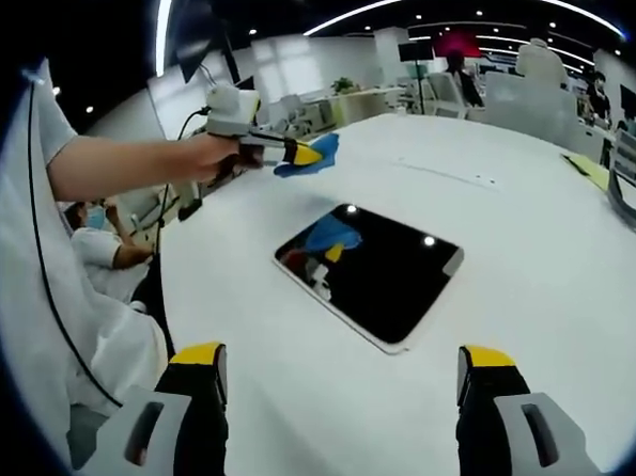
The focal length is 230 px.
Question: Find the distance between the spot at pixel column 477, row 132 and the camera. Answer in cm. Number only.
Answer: 58.1

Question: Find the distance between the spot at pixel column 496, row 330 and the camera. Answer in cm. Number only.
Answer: 15.2

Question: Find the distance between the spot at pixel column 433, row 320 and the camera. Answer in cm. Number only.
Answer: 18.9

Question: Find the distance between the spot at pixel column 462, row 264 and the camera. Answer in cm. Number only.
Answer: 22.7

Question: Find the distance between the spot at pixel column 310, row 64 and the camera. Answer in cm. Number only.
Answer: 392.4

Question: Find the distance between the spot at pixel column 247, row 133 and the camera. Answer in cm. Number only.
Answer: 28.3

